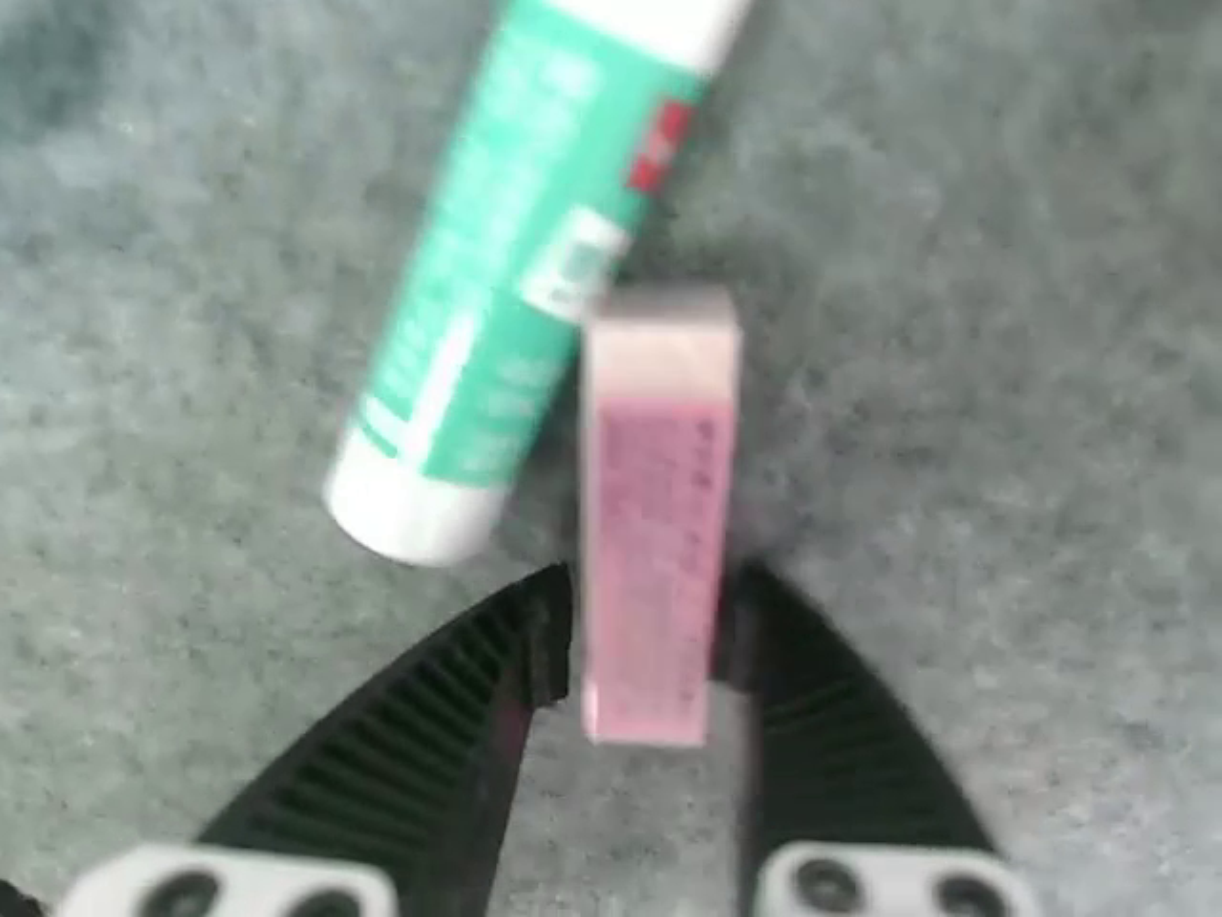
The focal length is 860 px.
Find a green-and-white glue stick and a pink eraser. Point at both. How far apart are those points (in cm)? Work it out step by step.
Green-and-white glue stick: at (537, 266), depth ≈ 9.2 cm
Pink eraser: at (657, 505), depth ≈ 10.1 cm
Offset across the image ≈ 2.9 cm
Depth offset = 10.1 − 9.2 = 0.9 cm
Distance = √(offset across the image² + depth offset²) = √(2.9² + 0.9²) = 3.0 cm
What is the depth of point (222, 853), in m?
0.074
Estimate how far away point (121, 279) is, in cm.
10.6
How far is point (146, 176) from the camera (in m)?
0.100
